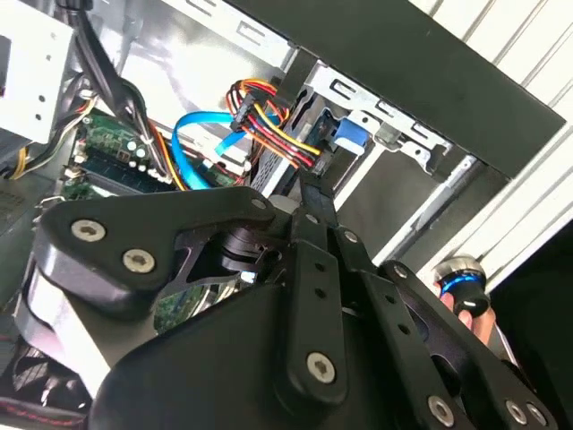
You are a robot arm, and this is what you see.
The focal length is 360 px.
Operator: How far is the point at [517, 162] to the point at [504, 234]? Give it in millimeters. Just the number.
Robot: 302
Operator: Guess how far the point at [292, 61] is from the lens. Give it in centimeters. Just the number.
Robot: 15.5
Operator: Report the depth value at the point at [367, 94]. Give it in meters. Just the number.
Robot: 0.164
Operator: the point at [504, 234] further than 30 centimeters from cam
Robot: yep
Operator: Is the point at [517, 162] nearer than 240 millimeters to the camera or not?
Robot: yep
